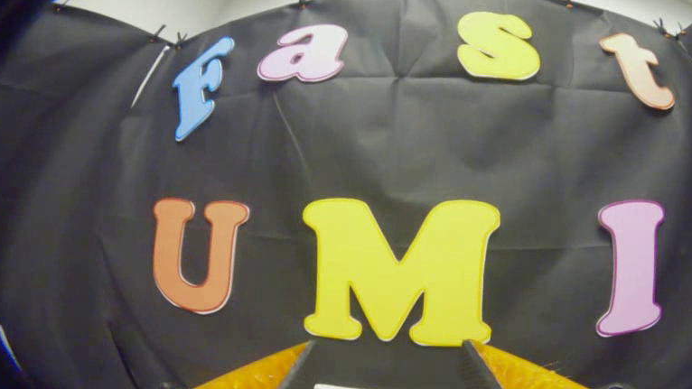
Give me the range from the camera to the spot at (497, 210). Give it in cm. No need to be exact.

Looks like 45 centimetres.

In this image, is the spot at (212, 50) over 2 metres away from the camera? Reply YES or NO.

NO

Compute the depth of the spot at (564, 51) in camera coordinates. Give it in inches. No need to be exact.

Roughly 17 inches.

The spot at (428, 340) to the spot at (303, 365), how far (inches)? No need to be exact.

The distance is about 16 inches.

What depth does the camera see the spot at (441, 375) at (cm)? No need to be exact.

The depth is 41 centimetres.

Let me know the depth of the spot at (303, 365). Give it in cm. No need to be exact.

Estimated at 11 centimetres.

